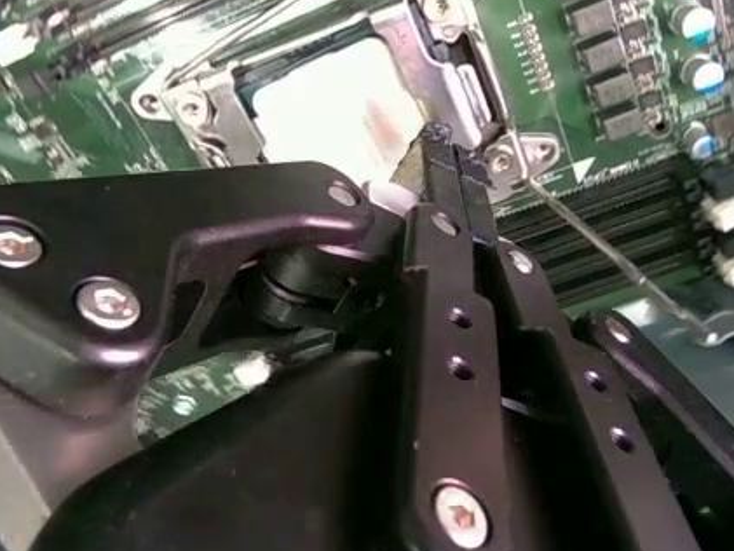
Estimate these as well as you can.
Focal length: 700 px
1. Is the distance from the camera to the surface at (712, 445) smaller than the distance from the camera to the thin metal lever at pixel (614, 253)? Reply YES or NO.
YES
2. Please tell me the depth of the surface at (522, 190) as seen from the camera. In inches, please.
7.8
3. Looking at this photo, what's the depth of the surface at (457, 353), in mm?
85
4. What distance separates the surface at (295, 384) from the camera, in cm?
8.0
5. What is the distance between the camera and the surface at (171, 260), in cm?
8.2
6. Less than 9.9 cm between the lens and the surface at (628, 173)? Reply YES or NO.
NO
